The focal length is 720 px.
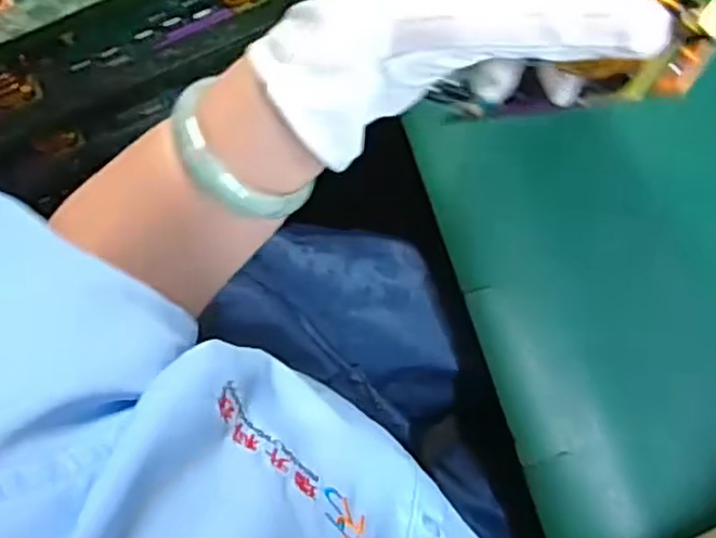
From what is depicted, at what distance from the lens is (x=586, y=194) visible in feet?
1.64

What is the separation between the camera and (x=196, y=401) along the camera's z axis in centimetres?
24.9

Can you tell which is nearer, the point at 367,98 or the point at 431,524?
the point at 367,98

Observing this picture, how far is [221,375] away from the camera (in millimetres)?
268

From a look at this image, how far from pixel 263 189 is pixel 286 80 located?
0.06 metres

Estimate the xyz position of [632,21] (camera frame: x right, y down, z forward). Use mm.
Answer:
(90, -79, 238)

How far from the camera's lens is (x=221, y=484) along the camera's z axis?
0.772ft

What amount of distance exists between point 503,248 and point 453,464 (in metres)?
0.18

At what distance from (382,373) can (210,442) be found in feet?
1.01

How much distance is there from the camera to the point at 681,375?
1.593ft

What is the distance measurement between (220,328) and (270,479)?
0.859 ft

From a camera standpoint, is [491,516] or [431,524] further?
[491,516]

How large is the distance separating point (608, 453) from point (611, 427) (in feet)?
0.06

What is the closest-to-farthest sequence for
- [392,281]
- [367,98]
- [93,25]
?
[367,98] → [392,281] → [93,25]

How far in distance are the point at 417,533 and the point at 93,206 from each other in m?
0.22

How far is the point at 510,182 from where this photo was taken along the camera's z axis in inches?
20.76

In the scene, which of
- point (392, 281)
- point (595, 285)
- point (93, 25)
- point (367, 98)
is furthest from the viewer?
point (93, 25)

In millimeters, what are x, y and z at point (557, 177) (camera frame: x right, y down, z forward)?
(142, -63, 509)

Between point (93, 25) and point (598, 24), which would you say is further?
point (93, 25)

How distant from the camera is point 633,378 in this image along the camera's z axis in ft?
1.59

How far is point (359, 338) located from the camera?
1.797ft

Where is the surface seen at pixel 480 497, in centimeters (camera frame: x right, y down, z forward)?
(9.8, 18.0, 55.0)

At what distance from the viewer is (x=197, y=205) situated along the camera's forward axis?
0.33 meters
